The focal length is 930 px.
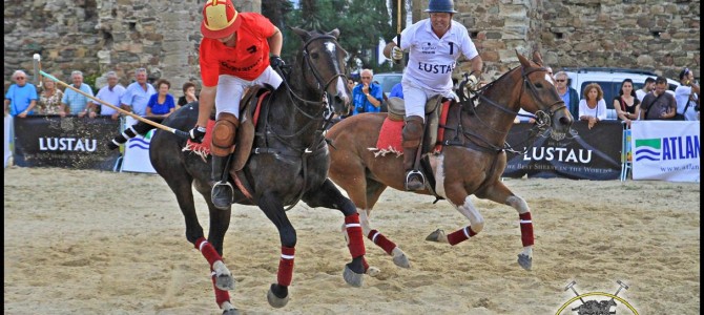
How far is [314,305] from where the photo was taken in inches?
274

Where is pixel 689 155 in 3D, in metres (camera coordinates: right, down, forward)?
(5.19, -0.02, 14.35)

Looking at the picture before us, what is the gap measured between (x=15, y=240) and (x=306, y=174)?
4.55 m

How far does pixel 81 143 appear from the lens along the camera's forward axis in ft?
52.7

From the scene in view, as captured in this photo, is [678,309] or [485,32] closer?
[678,309]

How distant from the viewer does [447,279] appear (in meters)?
7.85

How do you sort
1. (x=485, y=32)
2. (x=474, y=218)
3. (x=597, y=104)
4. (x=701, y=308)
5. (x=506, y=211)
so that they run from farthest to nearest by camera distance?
(x=485, y=32) > (x=597, y=104) > (x=506, y=211) > (x=474, y=218) > (x=701, y=308)

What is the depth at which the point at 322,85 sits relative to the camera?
6375mm

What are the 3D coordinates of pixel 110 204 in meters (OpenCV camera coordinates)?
(-3.27, 0.63, 12.66)

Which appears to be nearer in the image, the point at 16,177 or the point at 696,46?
the point at 16,177

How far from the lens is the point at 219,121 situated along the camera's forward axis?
270 inches

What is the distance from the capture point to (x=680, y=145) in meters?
14.4

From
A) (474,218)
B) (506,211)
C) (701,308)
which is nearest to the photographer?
(701,308)

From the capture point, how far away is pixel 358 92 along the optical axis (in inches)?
597

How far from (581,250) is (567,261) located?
63 centimetres

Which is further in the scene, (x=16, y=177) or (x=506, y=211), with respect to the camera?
(x=16, y=177)

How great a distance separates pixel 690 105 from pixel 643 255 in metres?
7.95

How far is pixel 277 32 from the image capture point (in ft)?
23.4

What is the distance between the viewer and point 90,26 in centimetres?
2164

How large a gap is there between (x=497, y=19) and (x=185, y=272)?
11226mm

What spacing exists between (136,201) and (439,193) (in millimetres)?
5882

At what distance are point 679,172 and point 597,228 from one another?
4.57 m

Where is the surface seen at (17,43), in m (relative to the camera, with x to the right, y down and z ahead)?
(-8.05, -2.74, 22.44)
